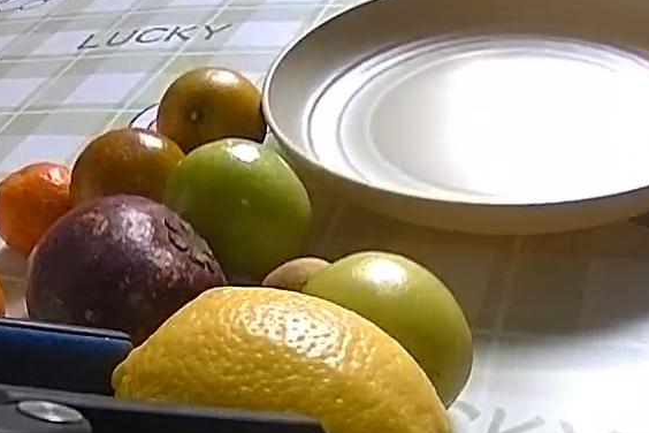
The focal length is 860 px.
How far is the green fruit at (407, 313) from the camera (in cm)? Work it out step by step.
True size ≈ 4.1 cm
Edges: (340, 260), (472, 365)
Size in the image = √((472 − 340)² + (365 − 260)²) = 169 px
Distance from the camera = focal length × true size / size in the image = 860 × 4.1 / 169 = 20.9 cm
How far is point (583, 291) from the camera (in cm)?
24.8
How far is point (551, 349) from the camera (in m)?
0.233
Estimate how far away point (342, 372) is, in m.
0.116
